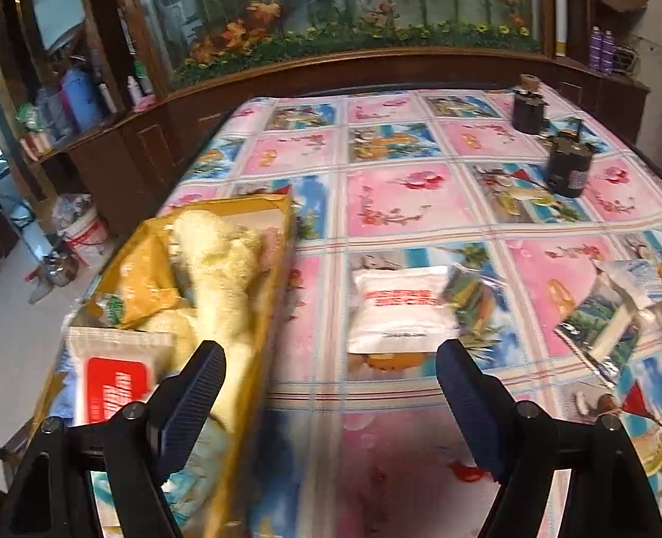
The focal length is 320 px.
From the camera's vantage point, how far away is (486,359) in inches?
7.96

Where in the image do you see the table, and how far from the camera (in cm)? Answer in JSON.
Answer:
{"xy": [399, 196], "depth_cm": 34.4}

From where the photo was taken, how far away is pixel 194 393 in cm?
8.5

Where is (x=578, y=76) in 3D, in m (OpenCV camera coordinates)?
(1.134, -0.862, 0.945)

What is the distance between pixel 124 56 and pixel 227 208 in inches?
60.90

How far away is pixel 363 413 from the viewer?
0.193 m

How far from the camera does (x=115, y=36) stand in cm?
99.4

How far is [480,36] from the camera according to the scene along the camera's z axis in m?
1.038

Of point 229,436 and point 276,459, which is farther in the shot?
point 276,459

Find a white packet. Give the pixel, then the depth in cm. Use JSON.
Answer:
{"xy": [399, 312], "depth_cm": 22.9}

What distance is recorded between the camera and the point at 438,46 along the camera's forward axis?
1079 mm

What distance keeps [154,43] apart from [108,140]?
1.678 ft

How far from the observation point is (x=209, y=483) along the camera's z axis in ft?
0.445

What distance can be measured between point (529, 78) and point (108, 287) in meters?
0.640

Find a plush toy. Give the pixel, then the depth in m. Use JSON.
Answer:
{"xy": [220, 270], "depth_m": 0.224}

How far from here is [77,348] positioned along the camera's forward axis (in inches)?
5.82

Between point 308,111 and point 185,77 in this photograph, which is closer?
point 308,111

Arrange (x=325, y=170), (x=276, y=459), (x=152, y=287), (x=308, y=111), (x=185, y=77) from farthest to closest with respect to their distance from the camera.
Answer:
(x=185, y=77) → (x=308, y=111) → (x=325, y=170) → (x=152, y=287) → (x=276, y=459)

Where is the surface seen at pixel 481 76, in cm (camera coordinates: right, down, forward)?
(65.9, -82.7, 111.1)

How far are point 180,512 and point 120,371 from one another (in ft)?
0.282

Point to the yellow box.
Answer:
(262,291)
